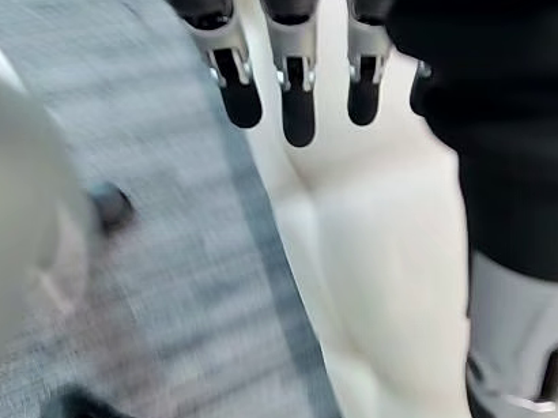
Operator: does the point at (170, 228) sit closer to the lens than the point at (287, 82) does
True or false?
Robot: false
Operator: Find the distance between the point at (80, 89) and the camera. Report lengths in cm.
Robot: approximately 63.4 centimeters
Operator: Which is at a greater distance from the camera, the point at (257, 104) or the point at (236, 25)?
Robot: the point at (257, 104)
Operator: depth from camera for the point at (225, 317)
Report lengths in cm.
Robot: approximately 63.6 centimeters
Operator: How much distance separates the camera from the point at (276, 292) (cm)?
Robot: approximately 65.5 centimeters
